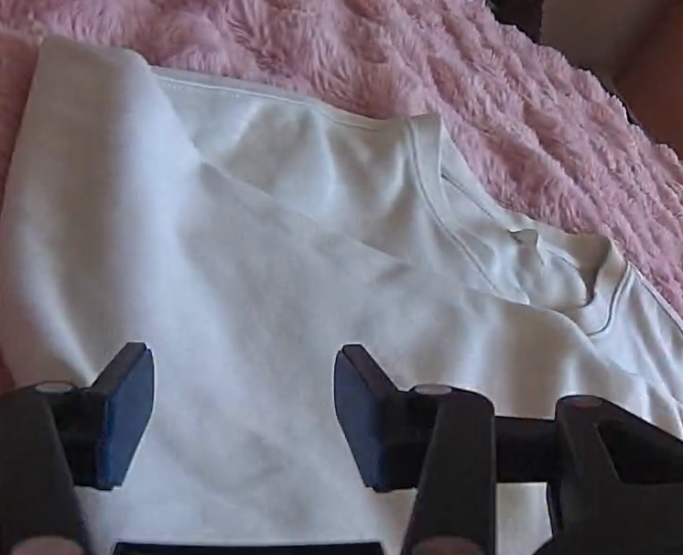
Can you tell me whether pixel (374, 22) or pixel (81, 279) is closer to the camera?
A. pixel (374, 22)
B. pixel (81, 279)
B
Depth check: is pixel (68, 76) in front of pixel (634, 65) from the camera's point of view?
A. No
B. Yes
B
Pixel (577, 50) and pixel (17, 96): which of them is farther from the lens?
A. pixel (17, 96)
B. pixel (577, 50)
B
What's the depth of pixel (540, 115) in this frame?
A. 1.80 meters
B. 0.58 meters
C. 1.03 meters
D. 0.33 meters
B
